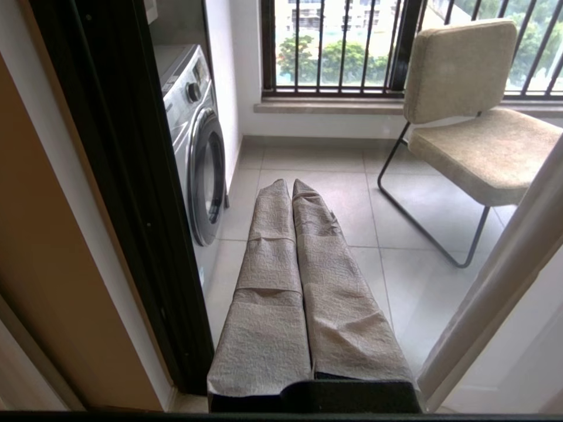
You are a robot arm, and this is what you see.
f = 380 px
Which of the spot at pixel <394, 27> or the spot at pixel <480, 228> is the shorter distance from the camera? The spot at pixel <480, 228>, by the look of it.
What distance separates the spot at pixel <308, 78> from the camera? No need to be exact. Its depth is about 215 centimetres.
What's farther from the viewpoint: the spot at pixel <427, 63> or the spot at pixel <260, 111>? The spot at pixel <260, 111> is further.
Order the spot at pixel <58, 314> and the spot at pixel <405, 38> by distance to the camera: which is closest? The spot at pixel <58, 314> is the nearer one.
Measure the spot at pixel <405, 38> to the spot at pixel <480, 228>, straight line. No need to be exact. Approximately 108 centimetres.
